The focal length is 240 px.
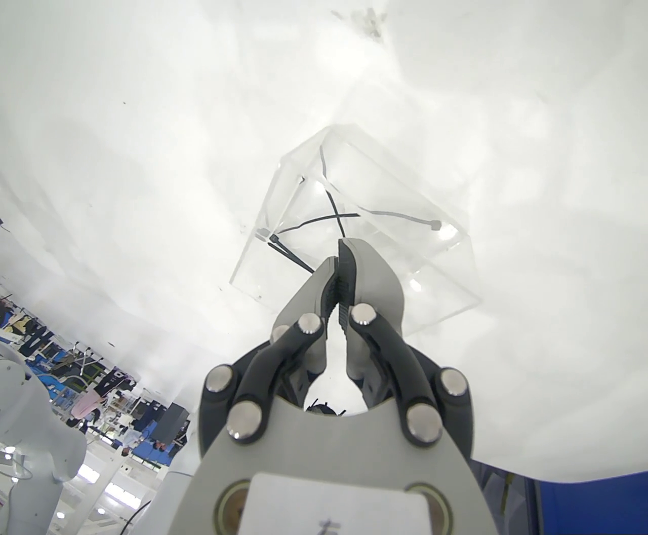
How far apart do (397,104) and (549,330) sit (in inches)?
6.35

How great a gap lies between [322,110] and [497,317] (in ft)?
0.519

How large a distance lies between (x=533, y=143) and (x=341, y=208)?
87mm

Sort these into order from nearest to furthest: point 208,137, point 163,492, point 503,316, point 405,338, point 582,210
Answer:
1. point 582,210
2. point 208,137
3. point 503,316
4. point 405,338
5. point 163,492

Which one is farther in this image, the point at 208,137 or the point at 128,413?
the point at 128,413

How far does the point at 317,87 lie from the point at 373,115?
0.027m

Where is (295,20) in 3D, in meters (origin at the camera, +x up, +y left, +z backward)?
(0.094, 0.016, -0.088)

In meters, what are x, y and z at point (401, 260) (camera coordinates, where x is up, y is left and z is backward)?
(0.000, -0.041, -0.148)

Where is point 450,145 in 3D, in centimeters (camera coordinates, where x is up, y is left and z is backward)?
(4.9, -4.9, -10.2)

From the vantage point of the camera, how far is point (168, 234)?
7.97 inches

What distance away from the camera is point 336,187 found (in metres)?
0.130

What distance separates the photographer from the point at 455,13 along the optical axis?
75 millimetres

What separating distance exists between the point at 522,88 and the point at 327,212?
0.320 feet

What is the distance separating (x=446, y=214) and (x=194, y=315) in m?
0.305

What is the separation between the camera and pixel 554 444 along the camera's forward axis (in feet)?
0.805

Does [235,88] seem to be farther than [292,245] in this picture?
No

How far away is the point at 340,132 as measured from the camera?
11.1 cm

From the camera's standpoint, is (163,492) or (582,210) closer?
(582,210)

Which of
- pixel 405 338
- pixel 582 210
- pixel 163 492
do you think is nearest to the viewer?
pixel 582 210

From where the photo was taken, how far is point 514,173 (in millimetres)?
101

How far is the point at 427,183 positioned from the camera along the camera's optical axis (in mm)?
115

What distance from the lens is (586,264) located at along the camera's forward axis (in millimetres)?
116

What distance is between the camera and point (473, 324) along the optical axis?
0.165 meters
